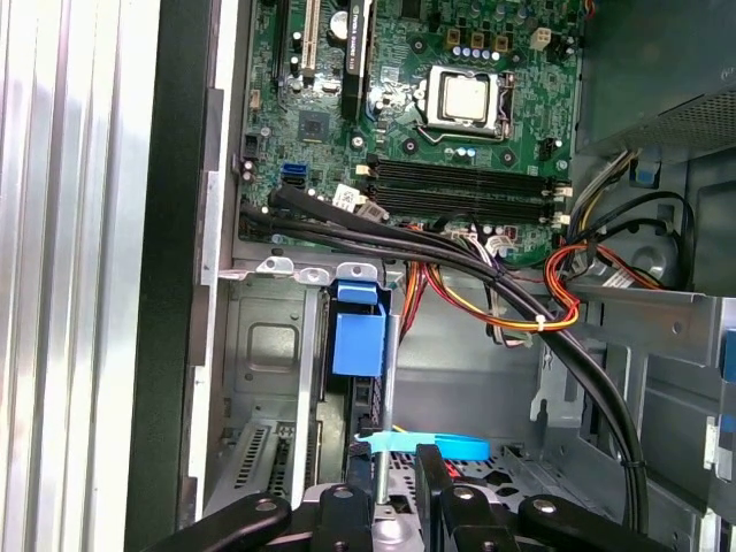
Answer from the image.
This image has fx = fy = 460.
Of the two, the blue bracket @ (x=359, y=336) and the point at (x=458, y=87), the one nearest the camera is the blue bracket @ (x=359, y=336).
Measured point to point, the point at (x=405, y=412) and the blue bracket @ (x=359, y=336) are 18.4 centimetres apart.
The point at (x=21, y=228) lies at roughly 32.6 centimetres from the camera.
Taking depth into account, the point at (x=458, y=87) and the point at (x=536, y=17) are 8.5 centimetres apart.
The z-distance from the camera to the point at (x=462, y=282) is 35.9 centimetres.
